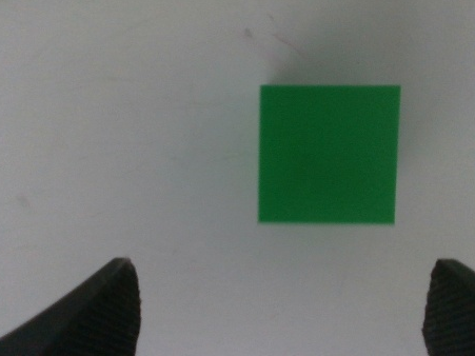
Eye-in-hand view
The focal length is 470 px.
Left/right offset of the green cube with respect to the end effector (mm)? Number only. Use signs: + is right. +18
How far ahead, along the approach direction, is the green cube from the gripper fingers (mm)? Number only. 57
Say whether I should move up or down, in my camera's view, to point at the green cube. up
